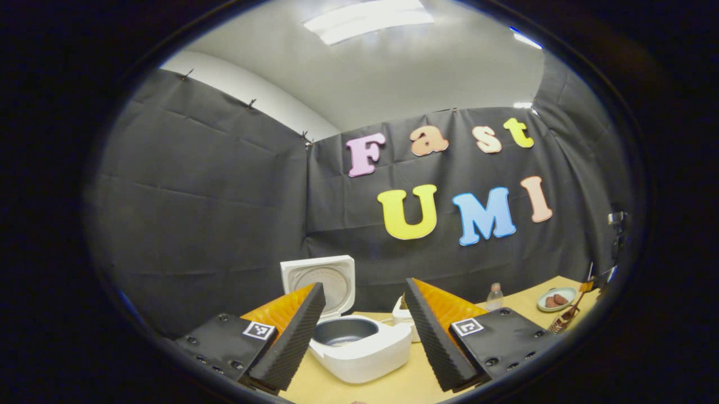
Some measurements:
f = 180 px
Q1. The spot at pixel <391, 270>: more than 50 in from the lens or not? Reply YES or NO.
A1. NO

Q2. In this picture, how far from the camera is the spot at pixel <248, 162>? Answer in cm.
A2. 90.7 cm

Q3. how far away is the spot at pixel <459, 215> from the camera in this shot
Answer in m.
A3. 0.869 m

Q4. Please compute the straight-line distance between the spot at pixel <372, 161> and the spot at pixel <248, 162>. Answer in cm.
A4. 80.8 cm

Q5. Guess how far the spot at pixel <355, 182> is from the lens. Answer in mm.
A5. 1190 mm

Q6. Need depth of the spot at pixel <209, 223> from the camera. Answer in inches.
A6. 24.6 in

